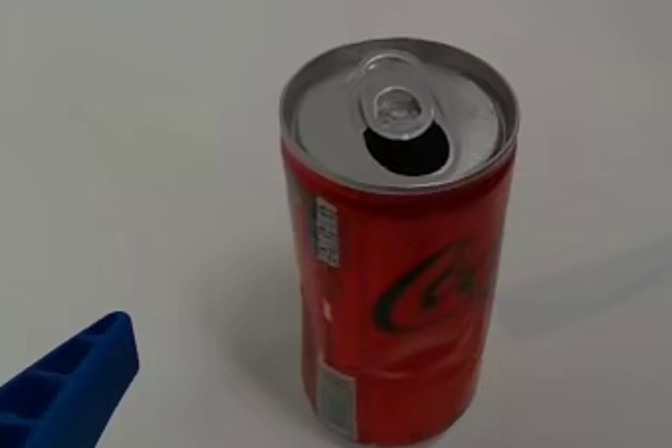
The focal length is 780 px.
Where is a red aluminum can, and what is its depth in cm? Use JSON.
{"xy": [401, 244], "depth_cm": 16.0}
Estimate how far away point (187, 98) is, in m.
0.331
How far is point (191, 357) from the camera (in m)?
0.232
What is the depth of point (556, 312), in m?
0.253
